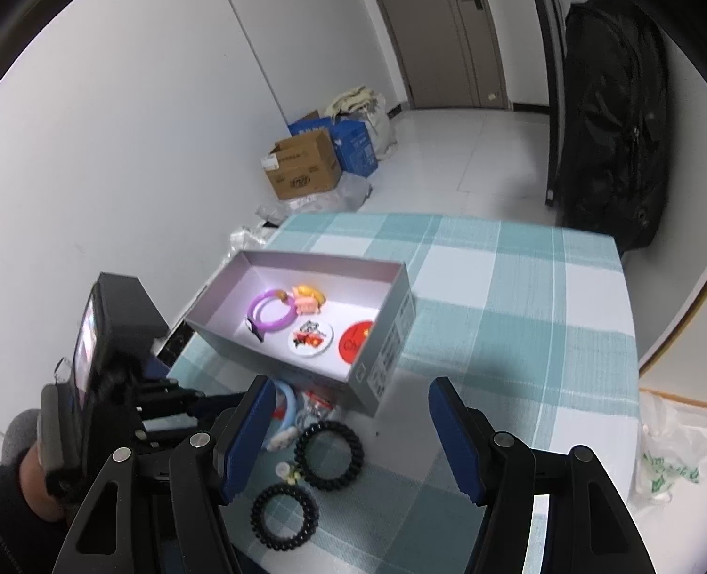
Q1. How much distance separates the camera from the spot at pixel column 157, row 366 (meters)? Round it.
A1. Around 0.73 m

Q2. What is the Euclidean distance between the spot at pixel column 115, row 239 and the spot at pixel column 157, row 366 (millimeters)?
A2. Around 435 mm

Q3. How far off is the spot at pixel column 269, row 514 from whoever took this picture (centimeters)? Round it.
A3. Around 15 cm

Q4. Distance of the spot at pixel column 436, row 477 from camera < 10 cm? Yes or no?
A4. No

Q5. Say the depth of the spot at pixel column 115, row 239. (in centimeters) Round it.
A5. Around 69 cm

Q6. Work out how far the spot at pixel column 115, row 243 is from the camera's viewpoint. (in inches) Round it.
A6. Around 27 in

